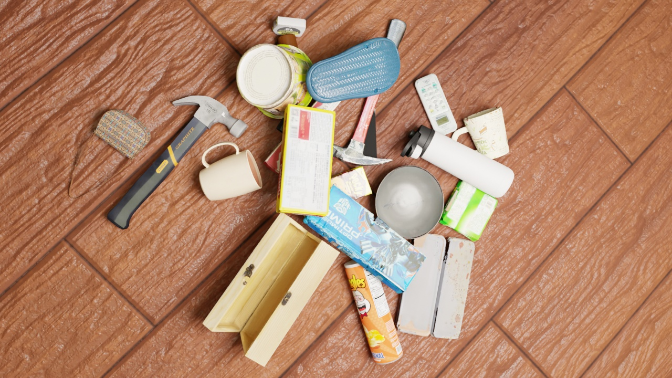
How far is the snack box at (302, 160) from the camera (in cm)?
89.2
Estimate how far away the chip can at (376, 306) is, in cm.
99.0
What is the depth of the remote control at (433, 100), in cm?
104.4
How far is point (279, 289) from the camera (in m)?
0.858
